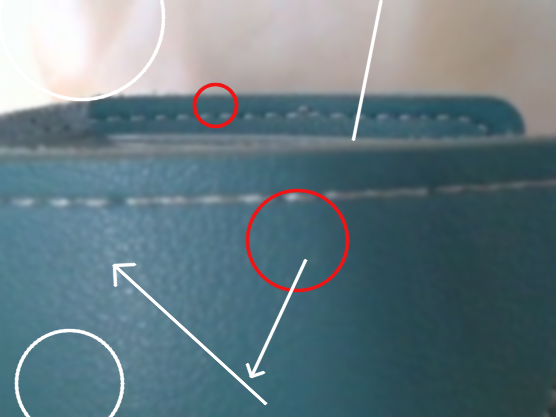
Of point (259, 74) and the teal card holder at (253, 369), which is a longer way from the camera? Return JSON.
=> {"answer": "point (259, 74)"}
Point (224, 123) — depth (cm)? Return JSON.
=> {"answer_cm": 9.5}
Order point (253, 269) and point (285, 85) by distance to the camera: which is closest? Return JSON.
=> {"answer": "point (253, 269)"}
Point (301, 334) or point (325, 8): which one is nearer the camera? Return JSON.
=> {"answer": "point (301, 334)"}
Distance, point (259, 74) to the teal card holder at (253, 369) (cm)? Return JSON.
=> {"answer_cm": 8.1}
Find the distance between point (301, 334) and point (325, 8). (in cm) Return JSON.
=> {"answer_cm": 8.5}
